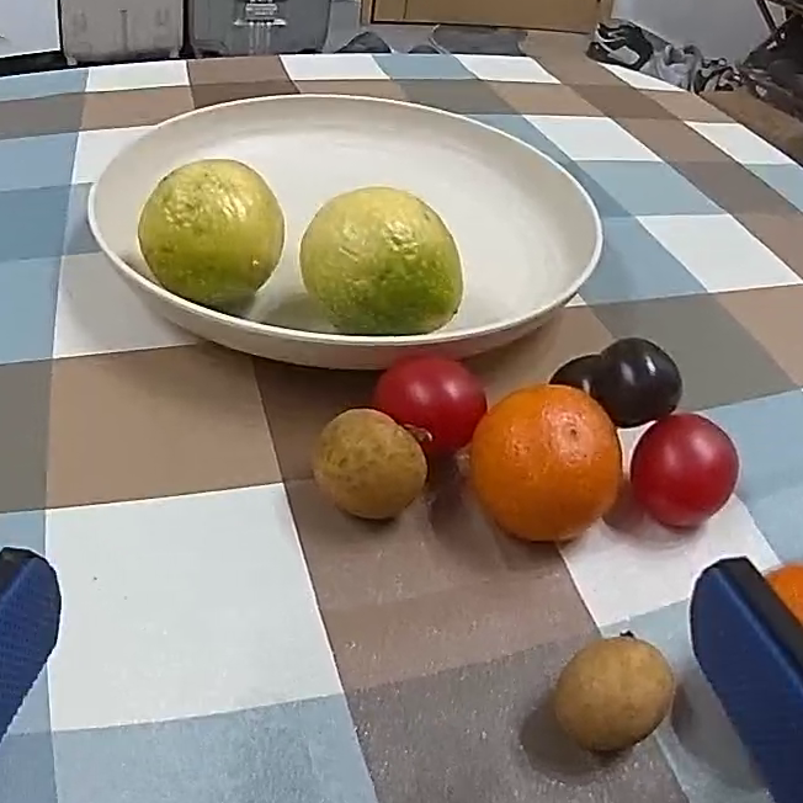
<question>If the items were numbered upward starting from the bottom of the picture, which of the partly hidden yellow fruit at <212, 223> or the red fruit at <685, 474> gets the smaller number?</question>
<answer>the red fruit</answer>
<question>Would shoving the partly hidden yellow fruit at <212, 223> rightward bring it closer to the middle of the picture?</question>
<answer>yes</answer>
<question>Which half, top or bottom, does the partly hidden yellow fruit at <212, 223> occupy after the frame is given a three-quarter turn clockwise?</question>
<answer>bottom</answer>
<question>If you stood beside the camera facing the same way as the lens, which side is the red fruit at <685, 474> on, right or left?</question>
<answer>right</answer>
